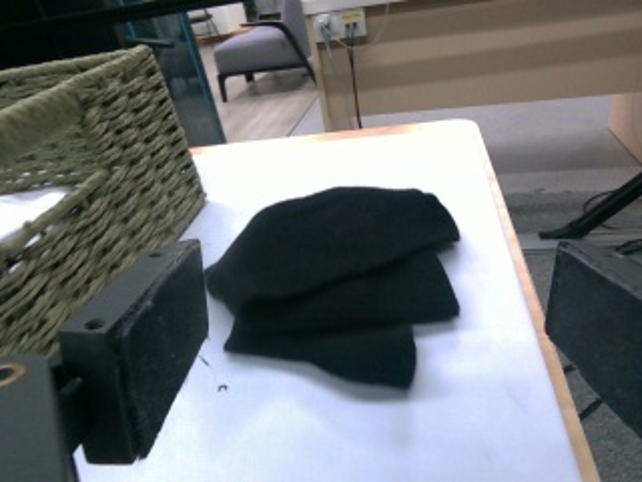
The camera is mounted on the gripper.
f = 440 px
Prompt: Please report the distance between the lens and the spot at x=307, y=452. Use a full sentence.
Response: The estimated depth of the spot at x=307, y=452 from the camera is 6.6 inches.

Prompt: Compute the depth of the spot at x=502, y=338 in camera coordinates. Use a full sentence.
Response: From the viewpoint of this photo, the spot at x=502, y=338 is 7.5 inches away.

Prompt: I'd like to know which is nearer the camera: the spot at x=81, y=390 or the spot at x=271, y=342. Use a full sentence.
Response: Depth-wise, of the spot at x=81, y=390 and the spot at x=271, y=342, the nearer is the spot at x=81, y=390.

Prompt: What distance is there between the spot at x=81, y=390 and the spot at x=197, y=75? Use a full sentence.
Response: The distance separating the spot at x=81, y=390 and the spot at x=197, y=75 is roughly 85.7 inches.

